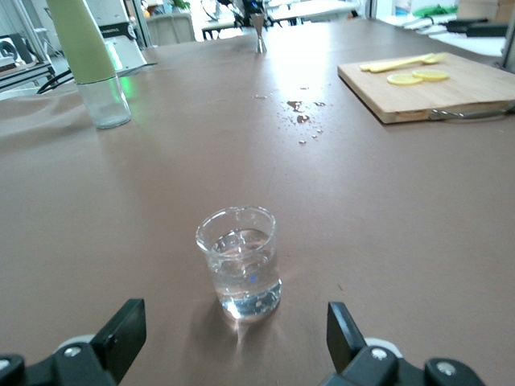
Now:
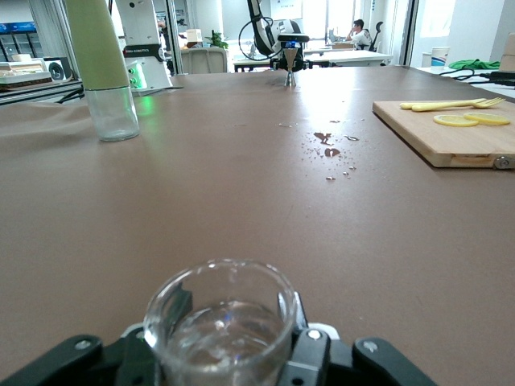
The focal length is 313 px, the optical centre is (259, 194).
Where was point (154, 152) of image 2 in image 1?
[150, 134]
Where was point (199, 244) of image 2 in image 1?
[209, 203]
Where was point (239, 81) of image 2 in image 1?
[210, 51]
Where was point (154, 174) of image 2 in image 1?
[157, 154]
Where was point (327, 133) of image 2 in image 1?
[299, 101]
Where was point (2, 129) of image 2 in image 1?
[0, 127]
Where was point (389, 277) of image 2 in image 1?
[344, 208]
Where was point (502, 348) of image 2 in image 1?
[408, 239]
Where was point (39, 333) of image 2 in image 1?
[116, 271]
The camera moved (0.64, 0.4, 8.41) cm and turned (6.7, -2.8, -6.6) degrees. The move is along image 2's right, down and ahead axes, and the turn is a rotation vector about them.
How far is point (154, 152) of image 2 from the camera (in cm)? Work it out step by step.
Same point in image 1: (150, 134)
Lens distortion: small
Corrected for the turn = (150, 134) rotated by (-6.7, 2.8, 6.6) degrees = (174, 161)
Disparity in x = 174 − 154 = 20 px
Pixels from centre = 174 − 259 = -85 px
Depth = (focal length × move right − pixels from centre × move ahead) / disparity = (313 × 0.64 − (-85) × 8.41) / 20 = (200.32 − (-714.85)) / 20 = 915.17 / 20 = 45.8 cm
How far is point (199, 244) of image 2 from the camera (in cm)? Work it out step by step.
Same point in image 1: (209, 203)
Lens distortion: small
Corrected for the turn = (209, 203) rotated by (-6.7, 2.8, 6.6) degrees = (221, 235)
Disparity in x = 221 − 199 = 22 px
Pixels from centre = 221 − 259 = -38 px
Depth = (focal length × move right − pixels from centre × move ahead) / disparity = (313 × 0.64 − (-38) × 8.41) / 22 = (200.32 − (-319.58)) / 22 = 519.9 / 22 = 23.6 cm
